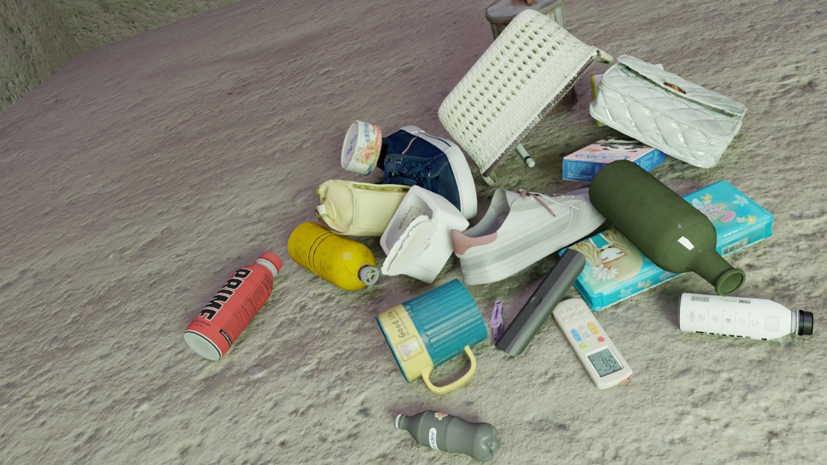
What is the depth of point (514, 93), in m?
0.812
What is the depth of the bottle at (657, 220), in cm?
64.8
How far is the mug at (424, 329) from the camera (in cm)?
67.6
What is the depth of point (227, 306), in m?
0.825
